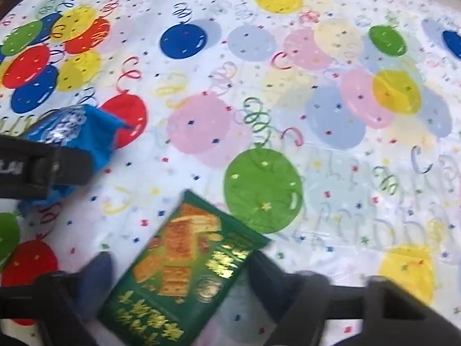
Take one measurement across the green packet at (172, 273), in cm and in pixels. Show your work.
Real span ≈ 4.6 cm
Edges: (142, 251), (217, 307)
Span in the image = √((217 - 142)² + (307 - 251)²) = 94 px
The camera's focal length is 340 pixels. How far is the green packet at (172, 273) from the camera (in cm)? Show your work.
Distance = focal length × real span / span in the image = 340 × 4.6 / 94 = 16.6 cm
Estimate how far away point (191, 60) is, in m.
0.241
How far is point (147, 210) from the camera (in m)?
0.188
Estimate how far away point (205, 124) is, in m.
0.211
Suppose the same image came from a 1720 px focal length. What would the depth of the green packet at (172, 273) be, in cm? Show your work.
Distance = focal length × real span / span in the image = 1720 × 4.6 / 94 = 84.2 cm
